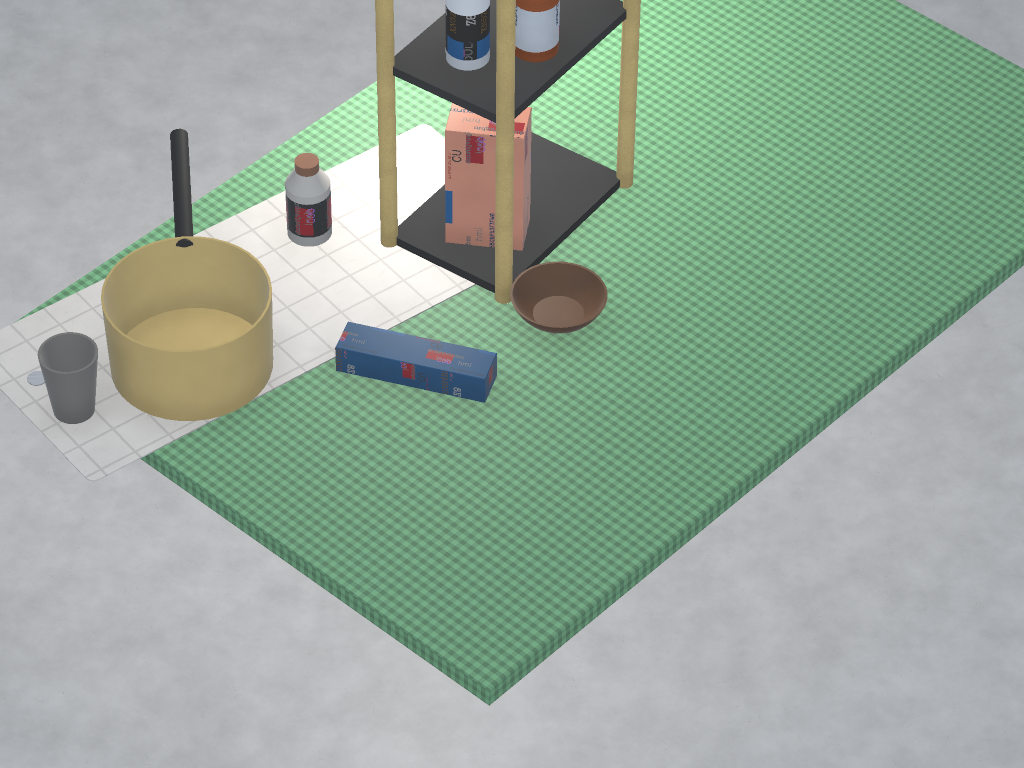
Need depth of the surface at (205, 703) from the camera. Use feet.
15.2
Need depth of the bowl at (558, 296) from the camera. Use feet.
14.0
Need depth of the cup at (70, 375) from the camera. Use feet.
13.2
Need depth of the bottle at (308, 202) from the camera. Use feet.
14.0
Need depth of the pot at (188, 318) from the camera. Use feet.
13.9
